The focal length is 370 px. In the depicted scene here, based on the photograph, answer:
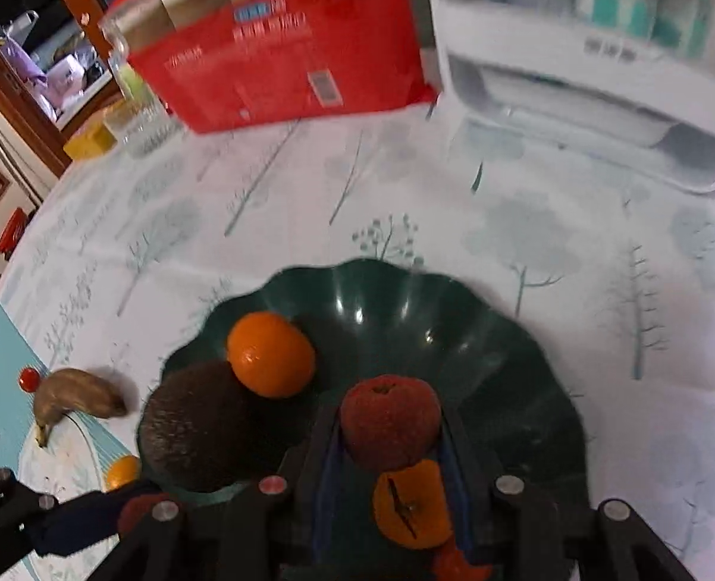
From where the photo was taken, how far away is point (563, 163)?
23.1cm

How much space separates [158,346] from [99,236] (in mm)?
221

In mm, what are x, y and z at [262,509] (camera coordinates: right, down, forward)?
(-22, 47, 67)

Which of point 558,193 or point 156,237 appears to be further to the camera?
point 156,237

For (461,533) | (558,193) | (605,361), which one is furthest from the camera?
(558,193)

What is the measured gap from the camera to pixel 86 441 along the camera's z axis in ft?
0.72

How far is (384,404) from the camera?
10.0 cm

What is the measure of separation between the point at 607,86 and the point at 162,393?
30.2 cm

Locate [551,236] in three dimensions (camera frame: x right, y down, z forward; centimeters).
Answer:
(12.0, -3.6, 20.3)

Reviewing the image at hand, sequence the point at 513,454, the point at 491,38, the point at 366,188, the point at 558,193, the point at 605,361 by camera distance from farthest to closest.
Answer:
the point at 366,188
the point at 558,193
the point at 491,38
the point at 605,361
the point at 513,454

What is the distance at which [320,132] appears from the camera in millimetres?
316

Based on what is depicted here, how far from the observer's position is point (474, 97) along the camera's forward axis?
255 millimetres

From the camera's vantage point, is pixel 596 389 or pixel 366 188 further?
pixel 366 188

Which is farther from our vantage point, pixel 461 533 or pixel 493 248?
pixel 493 248

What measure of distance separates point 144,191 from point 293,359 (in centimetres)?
33.2

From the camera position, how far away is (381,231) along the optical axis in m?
0.24

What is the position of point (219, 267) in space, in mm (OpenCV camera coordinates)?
(-105, -19, 261)

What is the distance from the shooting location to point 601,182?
215 mm

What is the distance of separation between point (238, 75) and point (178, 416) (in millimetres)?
298

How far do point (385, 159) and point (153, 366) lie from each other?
23.7 cm

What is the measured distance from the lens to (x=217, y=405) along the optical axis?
0.15m

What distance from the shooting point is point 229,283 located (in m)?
0.25

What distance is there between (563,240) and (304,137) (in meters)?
0.24
